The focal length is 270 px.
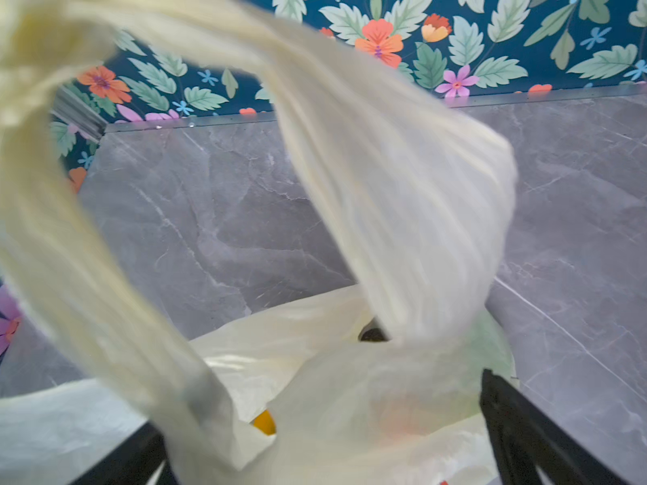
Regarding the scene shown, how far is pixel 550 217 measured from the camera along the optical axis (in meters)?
0.325

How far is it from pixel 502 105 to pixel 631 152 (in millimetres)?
173

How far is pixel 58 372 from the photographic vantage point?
42.4 cm

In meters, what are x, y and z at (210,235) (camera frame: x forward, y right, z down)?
(0.440, -0.172, -0.012)

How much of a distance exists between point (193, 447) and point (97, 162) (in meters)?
0.642

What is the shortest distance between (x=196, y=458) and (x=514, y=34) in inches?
19.91

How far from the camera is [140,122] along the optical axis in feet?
1.929

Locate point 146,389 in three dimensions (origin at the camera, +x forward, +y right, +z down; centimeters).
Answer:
(10.5, -6.2, 4.9)

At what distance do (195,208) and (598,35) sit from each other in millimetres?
621

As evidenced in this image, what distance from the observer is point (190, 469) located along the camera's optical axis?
8.7 centimetres

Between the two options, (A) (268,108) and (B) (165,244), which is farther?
(A) (268,108)

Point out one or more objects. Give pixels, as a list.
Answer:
- fake fruits [264, 421]

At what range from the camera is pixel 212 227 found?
444 millimetres

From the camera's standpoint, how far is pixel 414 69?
405 millimetres

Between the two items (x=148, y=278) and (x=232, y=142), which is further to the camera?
(x=232, y=142)

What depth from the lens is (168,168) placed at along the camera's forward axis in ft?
1.670

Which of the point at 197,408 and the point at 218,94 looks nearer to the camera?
the point at 197,408

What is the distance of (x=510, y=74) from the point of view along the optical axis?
386 mm
